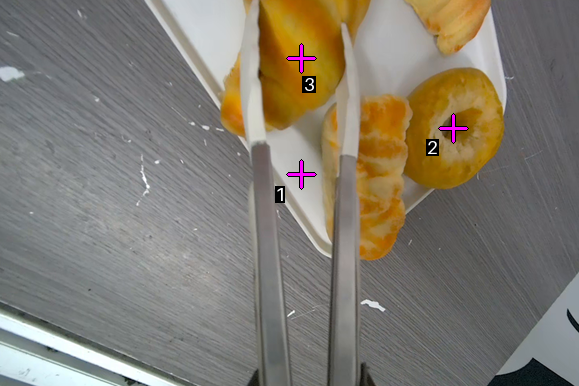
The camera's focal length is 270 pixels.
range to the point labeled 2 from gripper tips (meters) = 0.236
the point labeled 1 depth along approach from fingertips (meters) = 0.146
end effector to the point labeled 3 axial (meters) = 0.097
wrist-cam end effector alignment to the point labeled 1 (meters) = 0.005 left, then 0.029 up
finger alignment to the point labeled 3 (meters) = 0.003 left, then 0.099 up
